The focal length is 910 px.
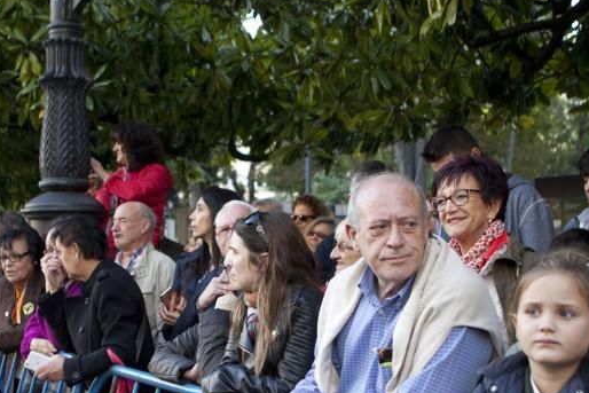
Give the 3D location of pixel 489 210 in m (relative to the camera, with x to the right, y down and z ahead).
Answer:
(0.75, 0.05, 3.54)

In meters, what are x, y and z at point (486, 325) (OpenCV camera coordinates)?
(0.56, 0.38, 2.70)

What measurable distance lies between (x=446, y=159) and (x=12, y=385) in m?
2.57

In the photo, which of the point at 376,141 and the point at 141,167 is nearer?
the point at 141,167

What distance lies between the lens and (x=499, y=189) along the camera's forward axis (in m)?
3.57

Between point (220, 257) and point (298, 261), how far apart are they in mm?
1392

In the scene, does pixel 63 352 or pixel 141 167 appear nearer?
pixel 63 352

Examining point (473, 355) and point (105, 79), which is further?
point (105, 79)

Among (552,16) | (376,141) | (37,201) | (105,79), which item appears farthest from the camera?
(376,141)

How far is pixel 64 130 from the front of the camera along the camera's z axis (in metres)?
5.37

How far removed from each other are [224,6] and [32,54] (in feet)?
9.23

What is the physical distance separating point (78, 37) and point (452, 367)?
11.7 feet

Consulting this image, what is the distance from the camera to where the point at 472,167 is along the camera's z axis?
3.56 meters

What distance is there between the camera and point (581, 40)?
21.2 feet

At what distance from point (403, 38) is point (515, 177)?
2340mm

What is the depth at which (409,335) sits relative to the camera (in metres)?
2.71

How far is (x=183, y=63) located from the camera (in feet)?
29.7

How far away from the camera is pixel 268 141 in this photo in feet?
32.8

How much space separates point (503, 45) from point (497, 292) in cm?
417

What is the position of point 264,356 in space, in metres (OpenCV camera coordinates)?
(-0.11, 0.59, 3.30)

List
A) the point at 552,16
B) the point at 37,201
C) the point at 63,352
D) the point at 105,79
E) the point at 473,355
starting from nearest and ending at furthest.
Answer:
the point at 473,355, the point at 63,352, the point at 37,201, the point at 552,16, the point at 105,79

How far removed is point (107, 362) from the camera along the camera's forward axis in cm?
391

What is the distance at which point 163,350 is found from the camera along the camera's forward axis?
4055mm
